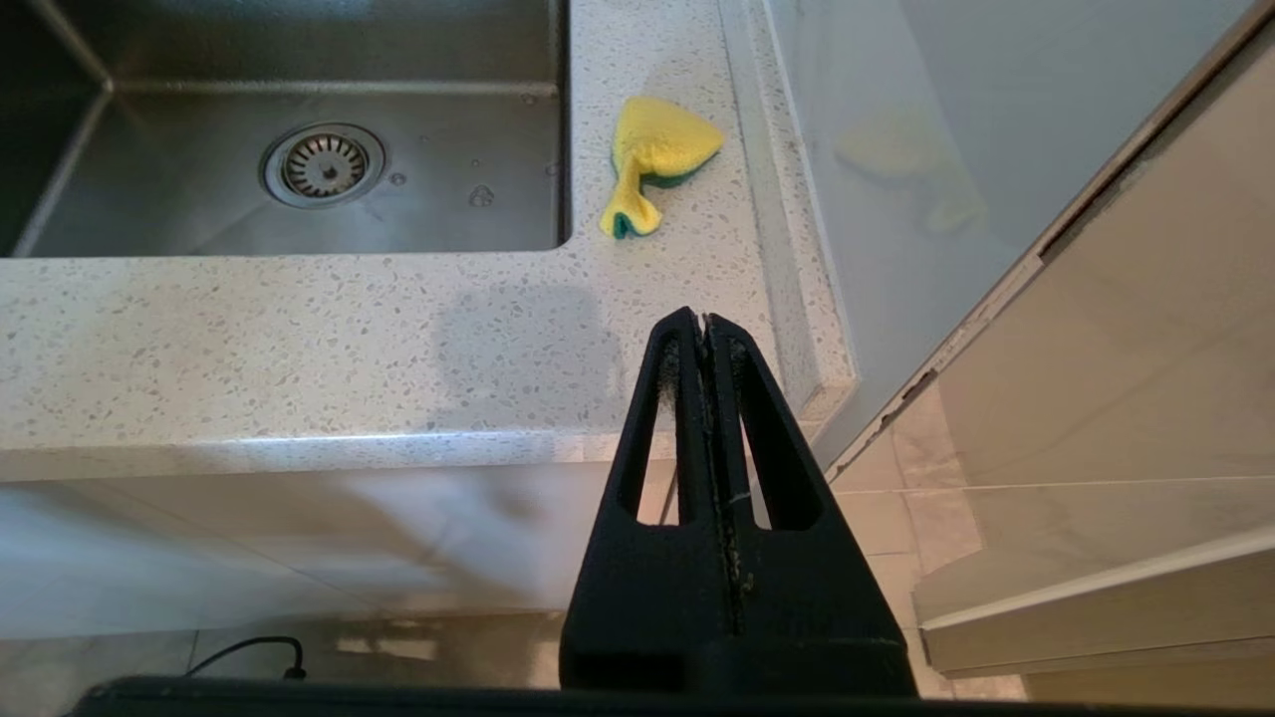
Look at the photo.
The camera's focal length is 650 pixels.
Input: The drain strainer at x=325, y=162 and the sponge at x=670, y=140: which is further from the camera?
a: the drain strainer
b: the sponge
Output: a
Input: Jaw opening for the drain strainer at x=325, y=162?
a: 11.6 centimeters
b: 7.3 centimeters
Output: a
